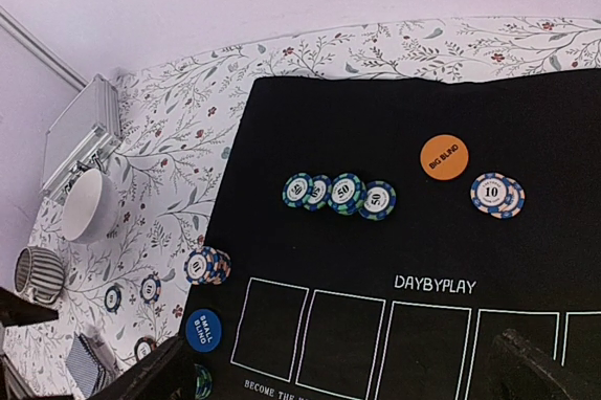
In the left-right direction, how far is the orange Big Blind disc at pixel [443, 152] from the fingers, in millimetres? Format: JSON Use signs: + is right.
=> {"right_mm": 106}
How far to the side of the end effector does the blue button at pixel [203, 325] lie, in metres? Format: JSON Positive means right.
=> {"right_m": -0.146}
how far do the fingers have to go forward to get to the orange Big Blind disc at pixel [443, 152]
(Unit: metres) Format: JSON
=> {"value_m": 0.259}
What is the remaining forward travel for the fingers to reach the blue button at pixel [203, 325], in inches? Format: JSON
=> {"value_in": 7.3}
